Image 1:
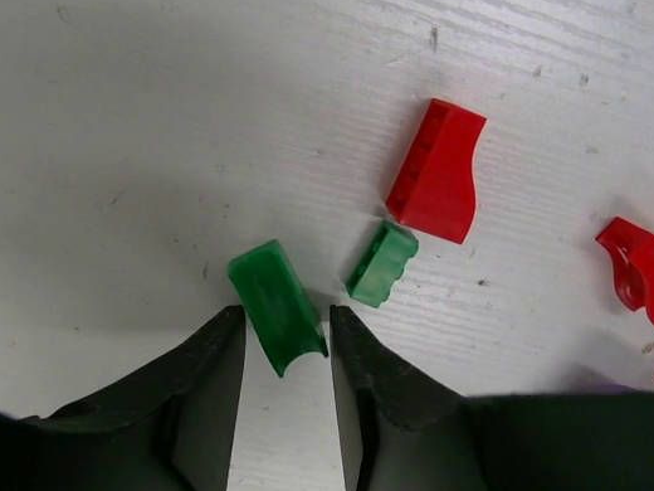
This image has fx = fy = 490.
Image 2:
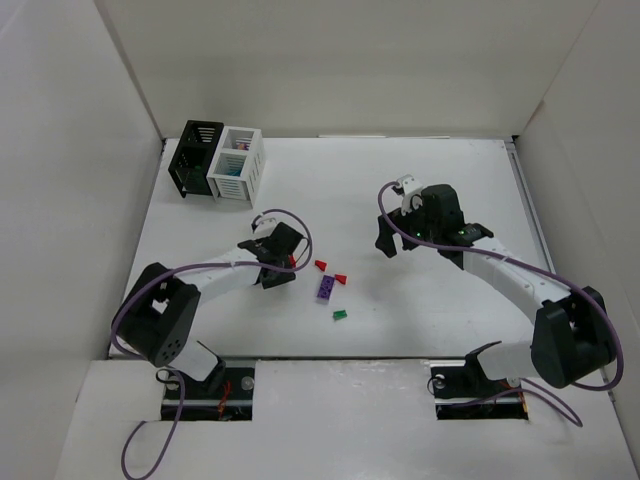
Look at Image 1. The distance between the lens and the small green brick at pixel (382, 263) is 140 millimeters.
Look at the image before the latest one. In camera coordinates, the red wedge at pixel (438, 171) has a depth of 124 millimeters.
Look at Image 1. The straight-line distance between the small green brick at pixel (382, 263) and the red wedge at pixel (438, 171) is 31 millimeters.
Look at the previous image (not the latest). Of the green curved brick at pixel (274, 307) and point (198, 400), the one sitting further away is the green curved brick at pixel (274, 307).
